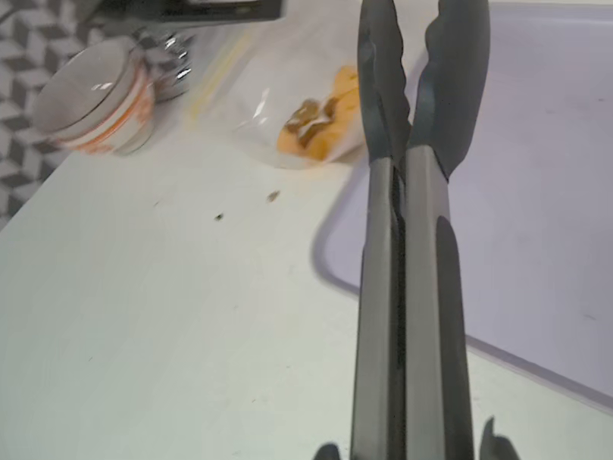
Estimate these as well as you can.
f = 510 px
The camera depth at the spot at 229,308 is 0.39 m.
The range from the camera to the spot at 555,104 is 0.34 m.
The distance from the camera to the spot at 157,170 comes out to 0.51 m.
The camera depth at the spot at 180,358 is 0.39 m.
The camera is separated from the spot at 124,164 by 0.55 m.
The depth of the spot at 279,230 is 0.40 m.
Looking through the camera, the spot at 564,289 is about 0.28 m away.
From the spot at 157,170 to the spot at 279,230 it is 0.18 m.
